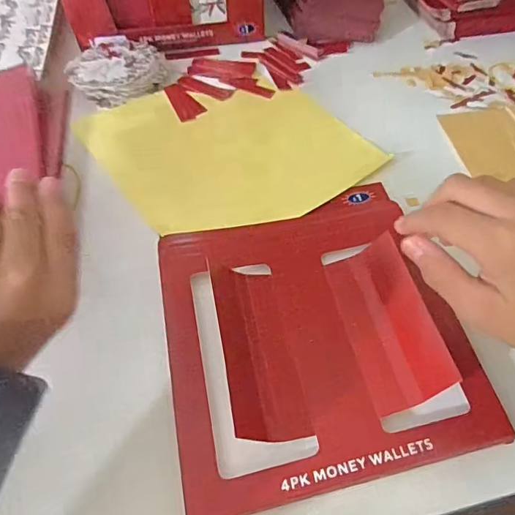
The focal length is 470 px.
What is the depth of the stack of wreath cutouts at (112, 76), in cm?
47.2
